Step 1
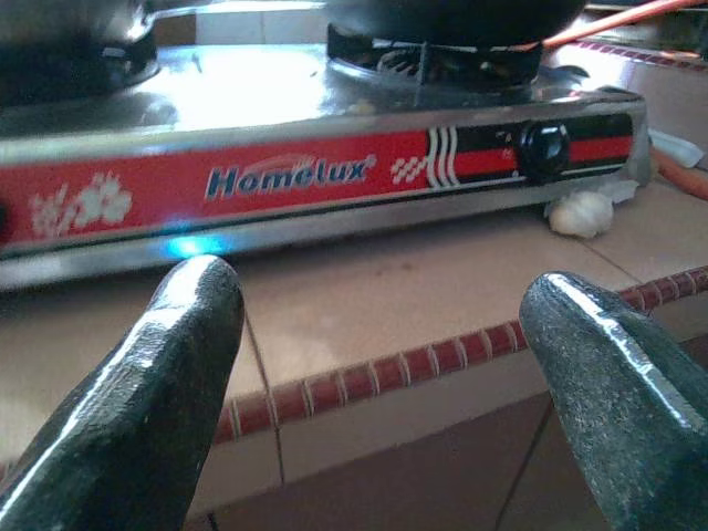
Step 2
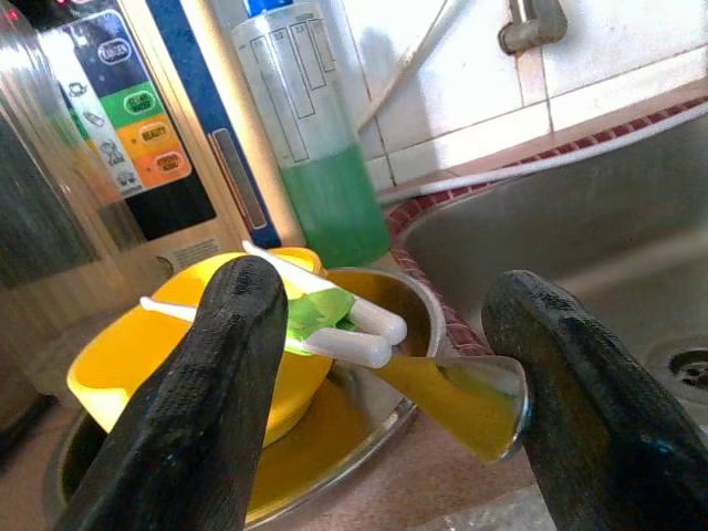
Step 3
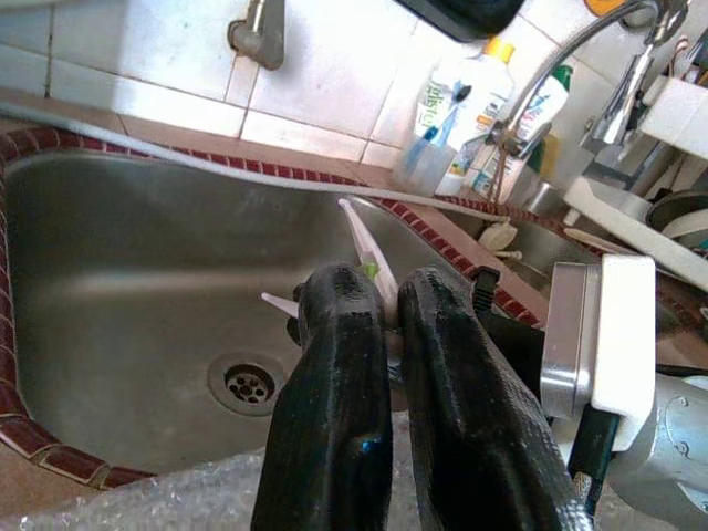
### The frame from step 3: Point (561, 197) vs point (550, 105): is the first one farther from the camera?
yes

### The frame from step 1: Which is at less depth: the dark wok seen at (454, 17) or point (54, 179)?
point (54, 179)

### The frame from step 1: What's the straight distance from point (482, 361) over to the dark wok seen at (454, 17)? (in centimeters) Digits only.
27.8

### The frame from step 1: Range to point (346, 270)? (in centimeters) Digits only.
32.2

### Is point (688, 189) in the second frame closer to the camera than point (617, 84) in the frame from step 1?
yes

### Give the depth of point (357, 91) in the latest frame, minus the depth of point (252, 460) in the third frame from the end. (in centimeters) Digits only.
35.3

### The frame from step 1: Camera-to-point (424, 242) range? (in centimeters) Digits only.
35.7

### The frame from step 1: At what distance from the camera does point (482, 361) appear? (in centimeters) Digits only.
27.4

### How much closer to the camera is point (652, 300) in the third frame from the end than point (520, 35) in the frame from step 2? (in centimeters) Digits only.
11.4

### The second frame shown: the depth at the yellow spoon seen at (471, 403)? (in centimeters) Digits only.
8.7

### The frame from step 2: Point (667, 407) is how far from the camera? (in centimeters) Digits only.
6.1

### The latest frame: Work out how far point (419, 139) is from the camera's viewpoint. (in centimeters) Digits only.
58.9

